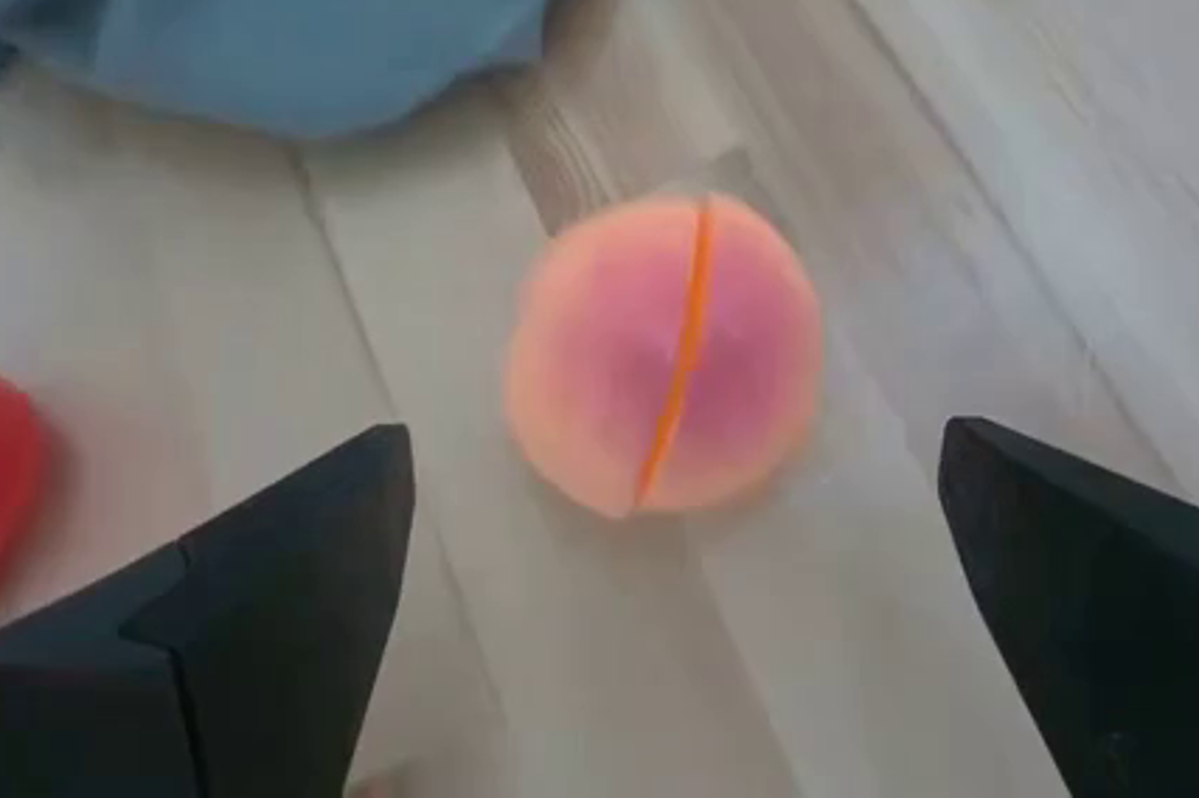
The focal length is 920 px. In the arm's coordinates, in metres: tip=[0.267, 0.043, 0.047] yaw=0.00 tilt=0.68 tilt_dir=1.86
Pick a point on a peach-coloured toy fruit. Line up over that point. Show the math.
Peach-coloured toy fruit: pixel (661, 394)
Where the gripper would land: (706, 472)
Offset right in the image: about -0.006 m
Offset up in the image: about 0.011 m
Image right, in the arm's axes = (cos(yaw), sin(yaw)) = (cos(0.00), sin(0.00)) = (1.000, 0.000)
Image up, in the arm's axes = (-sin(yaw), cos(yaw)) = (0.000, 1.000)
Move = offset right * image right + offset up * image up = -0.006 * (1.000, 0.000) + 0.011 * (0.000, 1.000) = (-0.006, 0.011) m
New position = tip + move = (0.267, 0.043) + (-0.006, 0.011) = (0.261, 0.054) m
Length of the move = sqrt((-0.006)^2 + 0.011^2) = 0.013 m
Lined up already (within 0.02 m)? 0.013 < 0.02, so yes
